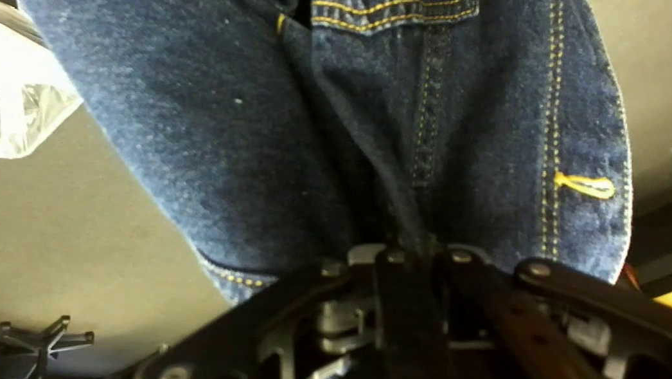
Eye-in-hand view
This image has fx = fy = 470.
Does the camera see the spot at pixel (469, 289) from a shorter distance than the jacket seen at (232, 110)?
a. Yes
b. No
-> a
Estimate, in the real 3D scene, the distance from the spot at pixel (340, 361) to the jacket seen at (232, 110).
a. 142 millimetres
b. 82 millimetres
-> b
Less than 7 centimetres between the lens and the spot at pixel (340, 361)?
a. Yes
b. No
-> b
